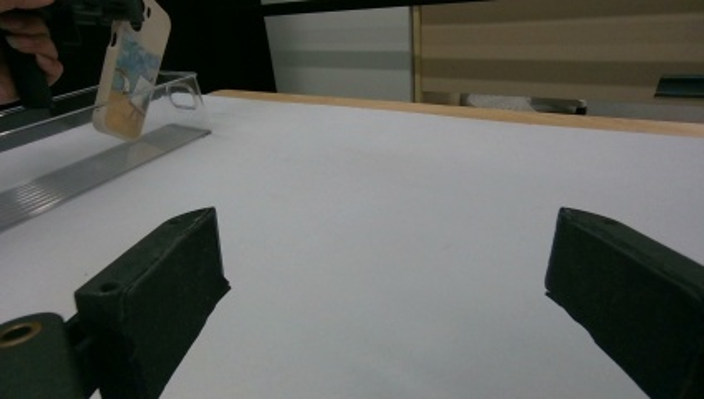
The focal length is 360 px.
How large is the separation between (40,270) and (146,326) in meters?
0.264

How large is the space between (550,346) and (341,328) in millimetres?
98

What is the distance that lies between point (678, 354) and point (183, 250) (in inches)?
3.71

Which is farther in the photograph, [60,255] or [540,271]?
[60,255]

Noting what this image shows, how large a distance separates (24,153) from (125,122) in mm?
88

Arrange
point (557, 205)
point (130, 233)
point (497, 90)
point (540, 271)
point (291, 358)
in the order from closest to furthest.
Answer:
point (291, 358)
point (540, 271)
point (557, 205)
point (130, 233)
point (497, 90)

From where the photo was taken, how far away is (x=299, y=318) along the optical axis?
194 mm

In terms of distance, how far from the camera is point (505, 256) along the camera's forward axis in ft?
0.706

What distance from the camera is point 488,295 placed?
0.192 m

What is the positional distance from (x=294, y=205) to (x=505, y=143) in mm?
206

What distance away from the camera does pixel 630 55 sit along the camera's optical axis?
3.703 ft

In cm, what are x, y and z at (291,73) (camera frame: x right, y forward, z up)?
(-30.1, 181.4, 62.9)

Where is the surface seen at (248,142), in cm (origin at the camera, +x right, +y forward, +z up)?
(-12.0, 42.0, 6.6)

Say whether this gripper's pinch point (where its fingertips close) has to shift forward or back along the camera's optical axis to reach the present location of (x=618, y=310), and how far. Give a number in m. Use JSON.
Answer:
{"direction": "back", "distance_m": 0.040}

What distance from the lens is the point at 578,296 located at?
0.083 m

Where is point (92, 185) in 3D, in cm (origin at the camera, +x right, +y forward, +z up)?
(-26.1, 36.1, 1.4)

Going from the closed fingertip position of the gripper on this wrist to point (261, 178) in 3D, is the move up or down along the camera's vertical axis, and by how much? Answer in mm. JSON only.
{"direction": "up", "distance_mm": 26}

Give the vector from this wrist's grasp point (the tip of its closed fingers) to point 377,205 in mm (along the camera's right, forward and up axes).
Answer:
(12, 166, 2)

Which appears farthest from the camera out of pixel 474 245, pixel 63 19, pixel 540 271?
pixel 63 19

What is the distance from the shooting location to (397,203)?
0.907 feet

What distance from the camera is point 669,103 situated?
1142 millimetres

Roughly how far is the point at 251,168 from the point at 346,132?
0.116 meters

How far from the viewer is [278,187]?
0.319 metres

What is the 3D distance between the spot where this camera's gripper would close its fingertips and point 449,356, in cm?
9.1

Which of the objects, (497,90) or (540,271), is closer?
(540,271)

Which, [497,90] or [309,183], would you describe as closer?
[309,183]

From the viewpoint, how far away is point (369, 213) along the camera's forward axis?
269mm
